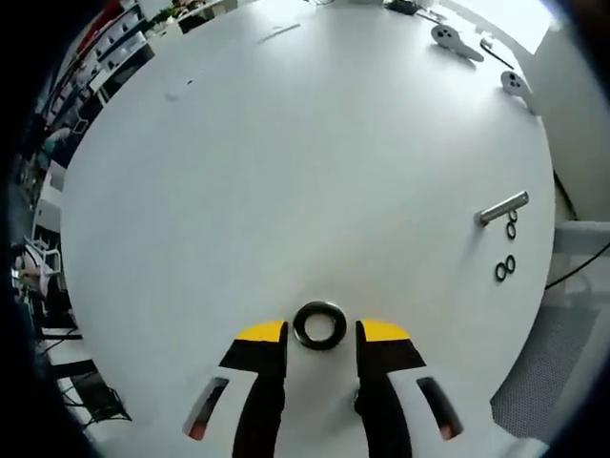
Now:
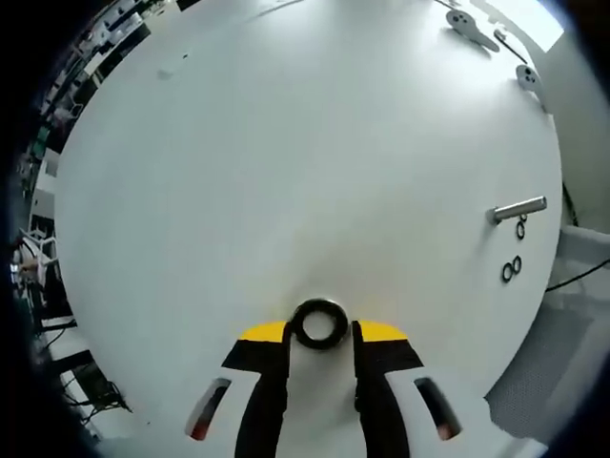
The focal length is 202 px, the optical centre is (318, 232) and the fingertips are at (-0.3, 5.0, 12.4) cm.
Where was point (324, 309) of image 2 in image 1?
[324, 311]
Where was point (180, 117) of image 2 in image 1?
[189, 138]
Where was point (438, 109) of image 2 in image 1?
[426, 122]
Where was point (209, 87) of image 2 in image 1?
[215, 110]
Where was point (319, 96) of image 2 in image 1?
[317, 118]
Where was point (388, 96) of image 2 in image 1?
[379, 115]
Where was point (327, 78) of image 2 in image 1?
[324, 101]
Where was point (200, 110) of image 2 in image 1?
[208, 132]
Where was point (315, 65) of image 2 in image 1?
[313, 89]
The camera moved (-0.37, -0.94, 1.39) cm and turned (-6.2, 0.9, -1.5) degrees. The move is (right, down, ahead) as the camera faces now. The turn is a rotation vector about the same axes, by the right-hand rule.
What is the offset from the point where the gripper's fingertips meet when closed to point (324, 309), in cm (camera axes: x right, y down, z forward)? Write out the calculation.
Same point in image 1: (324, 311)
Lens distortion: small
With the camera's turn undone = (324, 311) rotated by (6.2, -0.9, 1.5) degrees = (319, 287)
Parallax in y = 287 - 309 = -22 px
Pixels from centre = 287 - 232 = 55 px
Depth = (focal length · move down - pixels from centre · move ahead) / parallax = (202 · (-0.94) - 55 · 1.39) / (-22) = (-189.88 - 76.45) / (-22) = -266.33 / (-22) = 12.1 cm
Right of the camera ≈ 0.4 cm
Down from the camera ≈ 4.8 cm
From the fingertips = (right, down, depth) - fingertips = (0.4, 4.8, 12.1) - (-0.3, 5.0, 12.4) = (0.7, -0.2, -0.3) cm
Between the fingers? yes
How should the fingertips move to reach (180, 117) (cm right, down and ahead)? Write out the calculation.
Same point in image 1: (189, 138)
Lens distortion: too large to triangulate
Depth by eye ≈ 14.0 cm
Right of the camera ≈ -13.7 cm
Down from the camera ≈ -11.3 cm
From the fingertips = (right, down, depth) - fingertips = (-13.7, -11.3, 14.0) - (-0.3, 5.0, 12.4) = (-13.4, -16.3, 1.6) cm
Between the fingers? no
